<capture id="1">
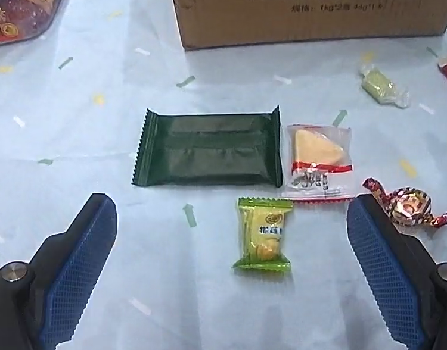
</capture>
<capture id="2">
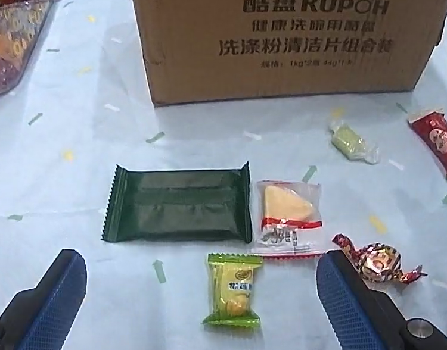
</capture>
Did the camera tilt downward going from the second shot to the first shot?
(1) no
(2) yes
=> 2
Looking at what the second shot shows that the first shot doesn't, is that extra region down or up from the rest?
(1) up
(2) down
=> 1
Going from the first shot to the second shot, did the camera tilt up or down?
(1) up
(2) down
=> 1
